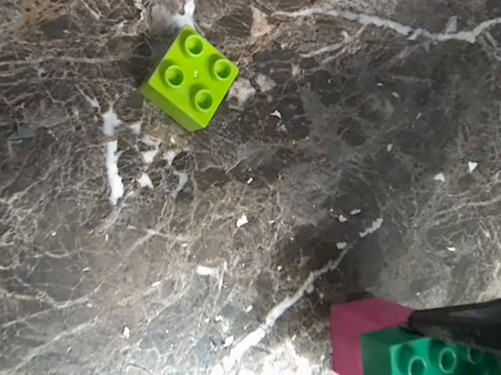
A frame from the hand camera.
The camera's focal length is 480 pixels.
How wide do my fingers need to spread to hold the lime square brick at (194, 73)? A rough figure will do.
Probably around 3 cm.
